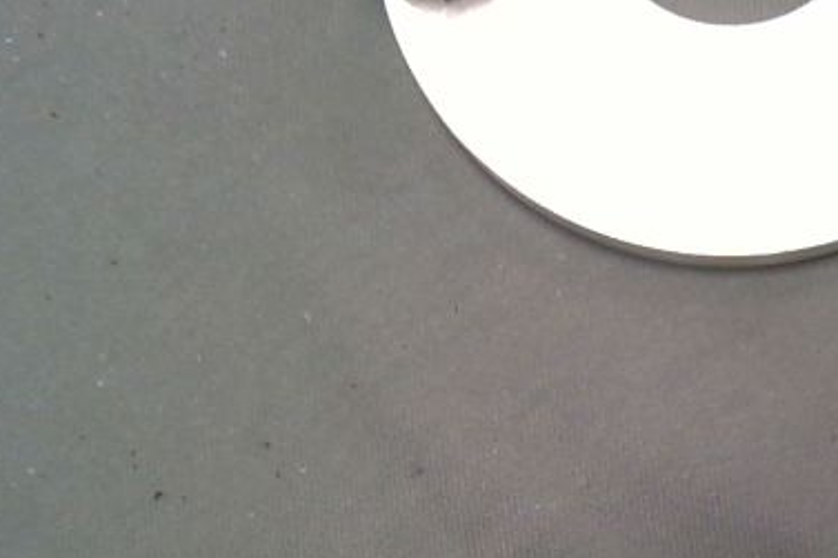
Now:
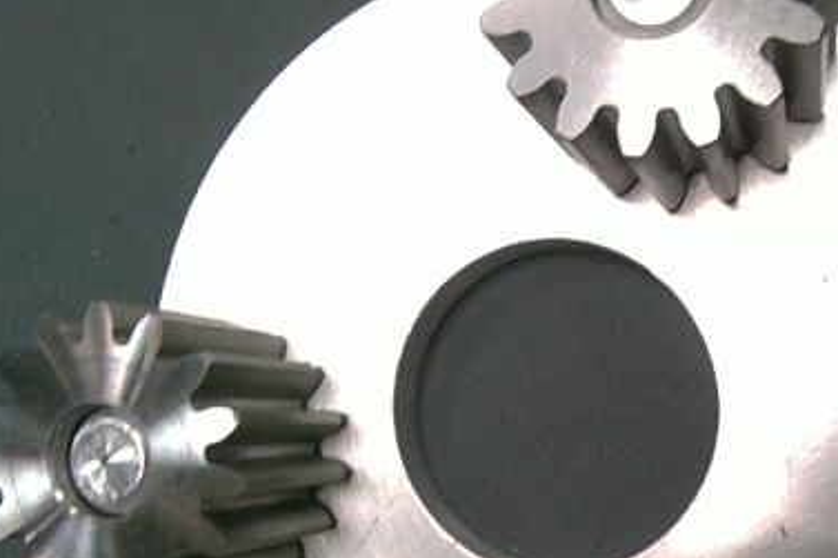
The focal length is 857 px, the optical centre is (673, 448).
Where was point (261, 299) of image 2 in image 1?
out of view
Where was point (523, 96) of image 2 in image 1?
out of view
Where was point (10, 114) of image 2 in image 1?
out of view
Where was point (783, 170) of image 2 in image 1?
out of view
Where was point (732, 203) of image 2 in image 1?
out of view
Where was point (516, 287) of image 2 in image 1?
out of view
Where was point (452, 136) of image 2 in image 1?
out of view
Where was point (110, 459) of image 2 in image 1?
out of view
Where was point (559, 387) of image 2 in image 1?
out of view
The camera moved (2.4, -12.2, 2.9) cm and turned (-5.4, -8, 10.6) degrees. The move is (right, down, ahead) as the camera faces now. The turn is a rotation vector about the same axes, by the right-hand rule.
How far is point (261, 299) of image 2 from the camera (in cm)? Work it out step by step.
Same point in image 1: out of view, so can't triangulate
Depth by eye ≈ 13.8 cm
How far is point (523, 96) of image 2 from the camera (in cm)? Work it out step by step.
Same point in image 1: out of view, so can't triangulate
Depth by eye ≈ 10.5 cm
